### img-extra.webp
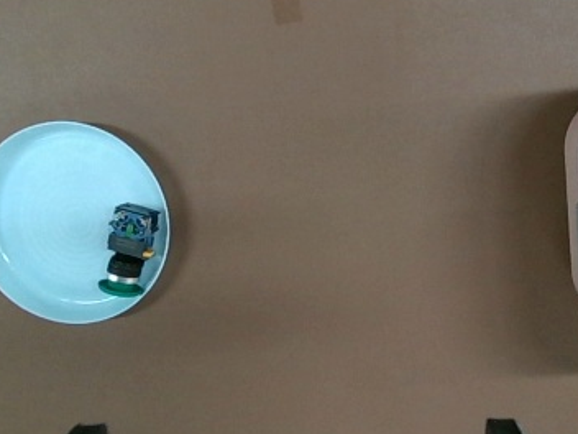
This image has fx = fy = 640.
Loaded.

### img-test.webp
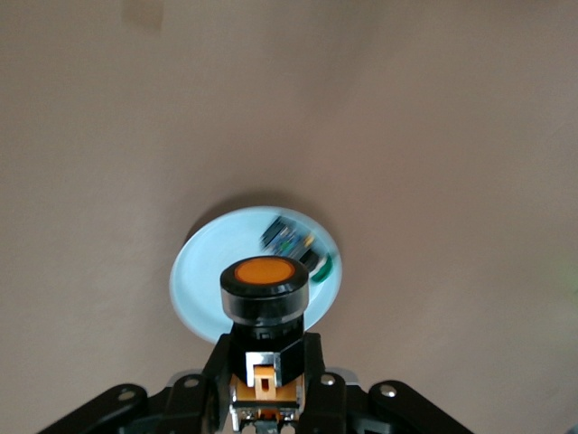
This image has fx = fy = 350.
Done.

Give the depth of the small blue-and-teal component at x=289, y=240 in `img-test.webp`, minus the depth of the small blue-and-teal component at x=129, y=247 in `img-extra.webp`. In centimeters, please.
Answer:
-21.2
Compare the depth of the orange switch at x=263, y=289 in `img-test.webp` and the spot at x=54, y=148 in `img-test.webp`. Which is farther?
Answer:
spot at x=54, y=148 in `img-test.webp`
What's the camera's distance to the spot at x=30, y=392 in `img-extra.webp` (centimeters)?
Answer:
64.9
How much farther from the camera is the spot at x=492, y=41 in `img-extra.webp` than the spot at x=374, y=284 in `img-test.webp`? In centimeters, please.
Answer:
8.5
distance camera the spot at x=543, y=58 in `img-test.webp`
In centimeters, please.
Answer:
34.9
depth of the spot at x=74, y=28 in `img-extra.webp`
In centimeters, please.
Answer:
57.6
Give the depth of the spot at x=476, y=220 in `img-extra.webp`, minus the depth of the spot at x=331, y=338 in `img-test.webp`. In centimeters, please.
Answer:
8.6
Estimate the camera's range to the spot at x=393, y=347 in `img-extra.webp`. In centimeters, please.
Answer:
58.8
